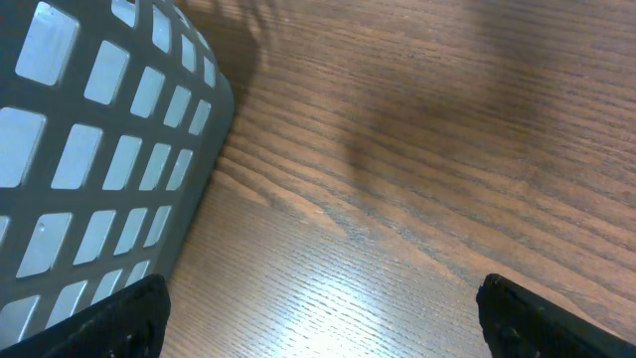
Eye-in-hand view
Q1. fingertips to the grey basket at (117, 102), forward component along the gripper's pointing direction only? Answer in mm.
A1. I'd say 53 millimetres.

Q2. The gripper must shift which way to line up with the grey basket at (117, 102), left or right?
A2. Should be left.

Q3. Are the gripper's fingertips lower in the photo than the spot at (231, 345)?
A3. No.

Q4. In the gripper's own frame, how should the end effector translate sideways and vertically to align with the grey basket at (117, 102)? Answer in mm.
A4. The gripper should go 77 millimetres left and 44 millimetres up.

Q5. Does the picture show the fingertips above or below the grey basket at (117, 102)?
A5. In the picture, the fingertips are below the grey basket at (117, 102).

